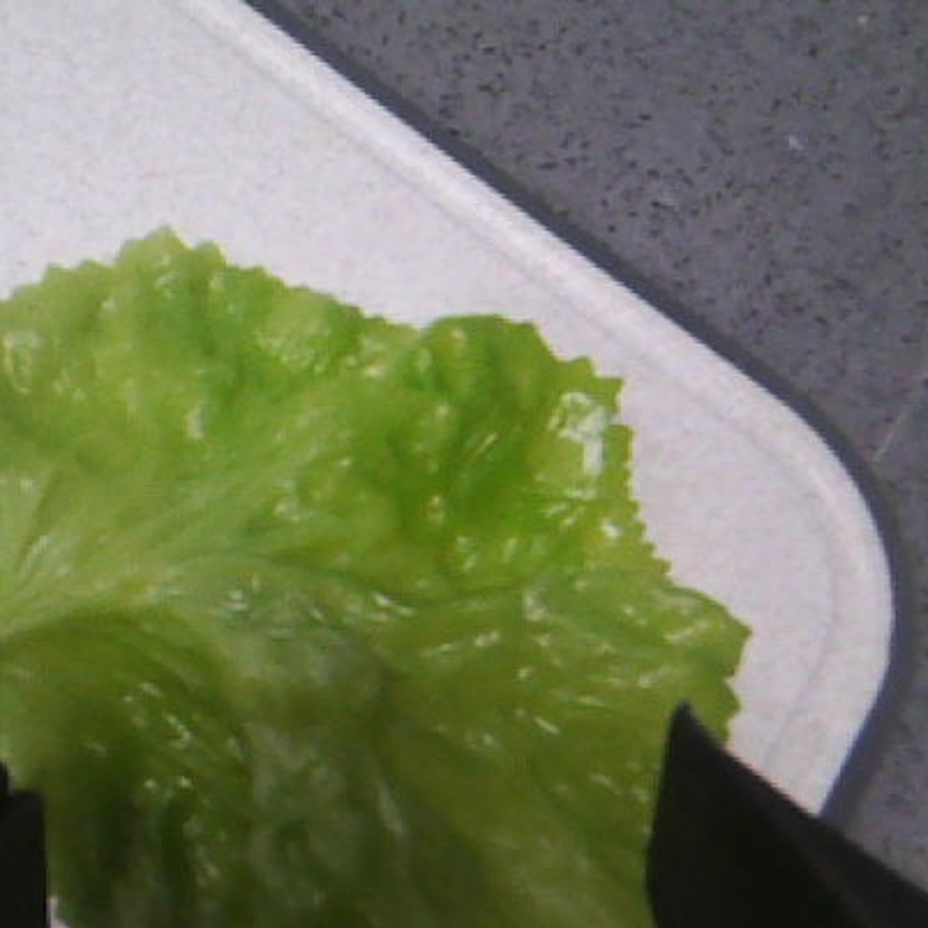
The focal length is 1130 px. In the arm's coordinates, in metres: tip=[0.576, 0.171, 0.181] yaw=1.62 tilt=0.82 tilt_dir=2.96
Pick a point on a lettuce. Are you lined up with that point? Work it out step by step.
Lettuce: at (285, 575)
Going straight down, the gripper lands at: (319, 862)
Error right in the image ≈ -0.003 m
Error up in the image ≈ 0.035 m
Image right, in the arm's axes = (cos(yaw), sin(yaw)) = (cos(1.62), sin(1.62)) = (-0.049, 0.999)
Image up, in the arm's axes = (-sin(yaw), cos(yaw)) = (-0.999, -0.049)
Move = error right × image right + error up × image up = -0.003 × (-0.049, 0.999) + 0.035 × (-0.999, -0.049) = (-0.035, -0.005) m
New position = tip + move = (0.576, 0.171) + (-0.035, -0.005) = (0.541, 0.166) m
Distance to move = √((-0.035)² + (-0.005)²) = 0.035 m
Lined up (within 0.02 m)? 0.035 ≥ 0.02, so no
